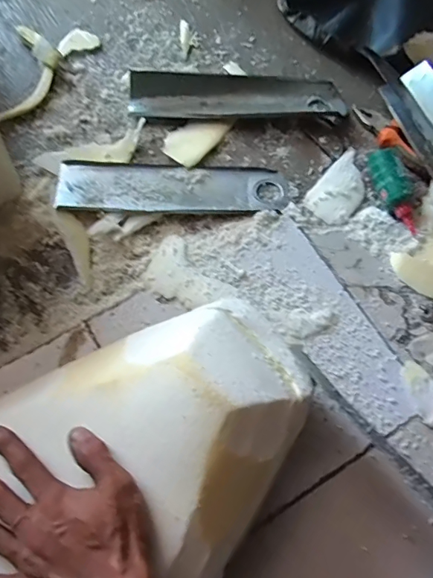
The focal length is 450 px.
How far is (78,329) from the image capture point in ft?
1.776

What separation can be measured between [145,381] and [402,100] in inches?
20.91

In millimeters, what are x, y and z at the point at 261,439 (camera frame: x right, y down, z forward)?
(39, 130, 390)

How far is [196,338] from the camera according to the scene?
39.9 cm

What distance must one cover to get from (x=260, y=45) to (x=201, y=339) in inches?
20.60

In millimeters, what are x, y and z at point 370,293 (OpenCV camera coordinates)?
(192, 5, 562)

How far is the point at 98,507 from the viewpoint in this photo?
34.2cm

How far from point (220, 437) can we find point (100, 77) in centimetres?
55.7

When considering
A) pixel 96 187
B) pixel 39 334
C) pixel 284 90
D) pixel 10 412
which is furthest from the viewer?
pixel 284 90

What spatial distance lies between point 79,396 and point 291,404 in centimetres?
18.6

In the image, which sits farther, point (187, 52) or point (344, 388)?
point (187, 52)

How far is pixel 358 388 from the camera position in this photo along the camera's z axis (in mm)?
521

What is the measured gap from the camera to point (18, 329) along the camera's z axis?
0.548 meters

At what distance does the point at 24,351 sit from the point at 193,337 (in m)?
0.247

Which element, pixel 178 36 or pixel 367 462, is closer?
pixel 367 462

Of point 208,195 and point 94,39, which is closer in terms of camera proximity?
point 208,195

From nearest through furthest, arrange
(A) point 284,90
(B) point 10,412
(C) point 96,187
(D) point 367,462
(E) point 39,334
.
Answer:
1. (B) point 10,412
2. (D) point 367,462
3. (E) point 39,334
4. (C) point 96,187
5. (A) point 284,90

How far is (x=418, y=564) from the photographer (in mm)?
460

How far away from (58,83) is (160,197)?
24.9 centimetres

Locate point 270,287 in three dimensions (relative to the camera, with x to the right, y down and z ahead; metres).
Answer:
(0.067, -0.002, 0.560)

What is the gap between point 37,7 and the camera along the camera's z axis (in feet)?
2.347

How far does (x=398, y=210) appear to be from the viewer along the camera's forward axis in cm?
59.2

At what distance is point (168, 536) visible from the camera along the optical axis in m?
0.361
